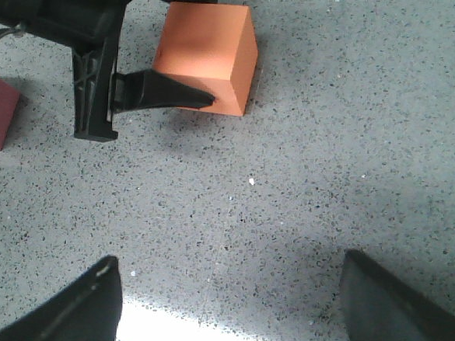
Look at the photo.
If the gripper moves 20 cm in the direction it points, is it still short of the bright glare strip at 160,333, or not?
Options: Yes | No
No
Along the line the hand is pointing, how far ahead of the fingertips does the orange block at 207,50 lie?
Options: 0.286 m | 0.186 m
0.186 m
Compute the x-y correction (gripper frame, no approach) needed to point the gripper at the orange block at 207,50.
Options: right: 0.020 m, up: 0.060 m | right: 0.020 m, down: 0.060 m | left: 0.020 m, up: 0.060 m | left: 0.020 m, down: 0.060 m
left: 0.020 m, up: 0.060 m
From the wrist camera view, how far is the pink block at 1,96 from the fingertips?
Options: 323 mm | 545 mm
323 mm
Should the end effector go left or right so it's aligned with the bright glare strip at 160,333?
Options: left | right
left
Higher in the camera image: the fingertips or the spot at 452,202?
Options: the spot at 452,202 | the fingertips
the spot at 452,202
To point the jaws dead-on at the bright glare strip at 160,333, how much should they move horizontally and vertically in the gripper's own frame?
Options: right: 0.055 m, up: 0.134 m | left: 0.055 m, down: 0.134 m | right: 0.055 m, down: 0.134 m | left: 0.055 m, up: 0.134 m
left: 0.055 m, down: 0.134 m
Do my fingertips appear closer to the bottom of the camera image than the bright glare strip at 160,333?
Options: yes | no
no
